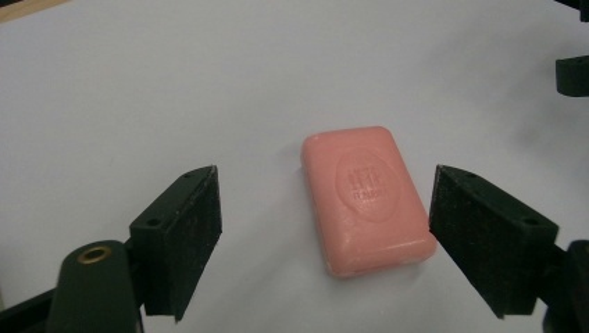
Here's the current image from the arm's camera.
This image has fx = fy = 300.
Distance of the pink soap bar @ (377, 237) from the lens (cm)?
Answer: It's roughly 13.7 centimeters from the lens.
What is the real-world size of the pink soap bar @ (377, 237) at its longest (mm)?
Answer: 75 millimeters.
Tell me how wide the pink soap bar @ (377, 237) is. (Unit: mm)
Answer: 50 millimeters wide.
